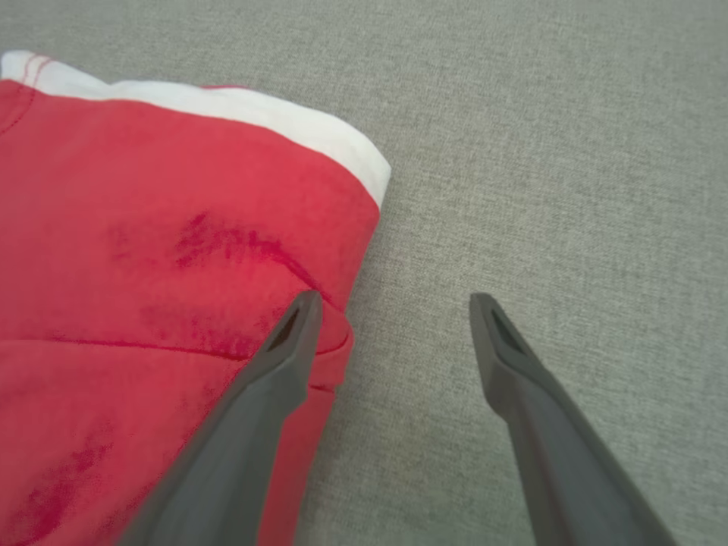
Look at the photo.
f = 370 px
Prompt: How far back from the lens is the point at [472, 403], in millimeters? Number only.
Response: 127

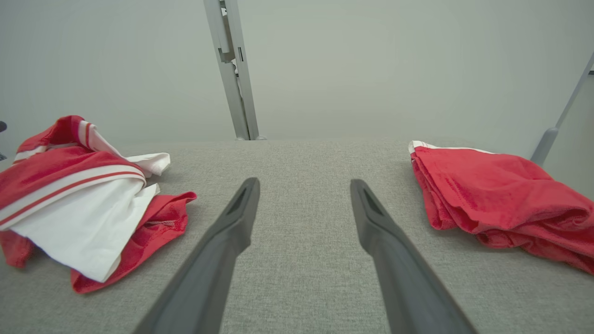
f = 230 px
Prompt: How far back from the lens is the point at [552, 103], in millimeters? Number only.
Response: 640

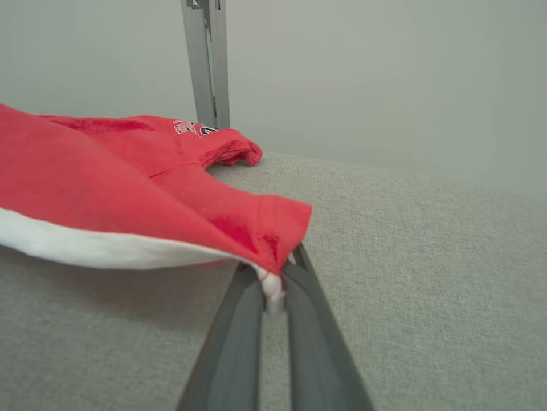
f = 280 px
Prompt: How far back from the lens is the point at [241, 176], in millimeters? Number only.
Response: 290

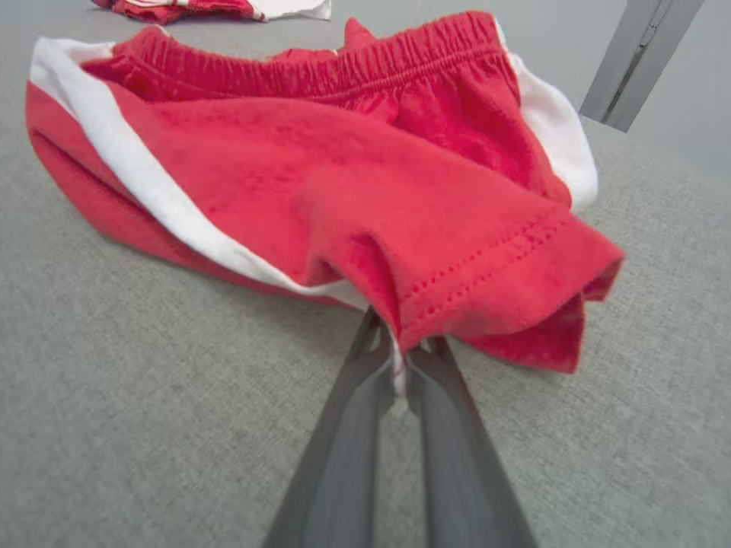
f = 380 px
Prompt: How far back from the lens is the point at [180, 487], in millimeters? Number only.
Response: 111

